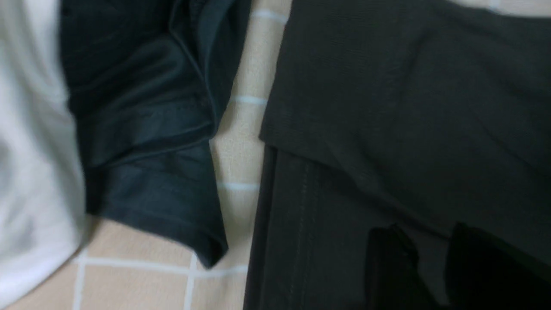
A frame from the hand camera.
Are the camera and the white garment at pixel column 31, row 151 less than 31 cm apart? Answer: Yes
Are the camera and the surface at column 268, row 188 less than 30 cm apart? Answer: Yes
Are the camera and the surface at column 74, row 23 less than 30 cm apart? Answer: Yes
Are the camera and the surface at column 303, row 242 less than 9.8 cm apart? Answer: No
Are the camera and the surface at column 180, row 250 less than 8 cm apart? Answer: No
Are the camera and the surface at column 492, row 28 less than 30 cm apart? Answer: Yes
Camera-to-surface at column 414, row 122 range? I need it in centimetres. Answer: Approximately 18.8 cm
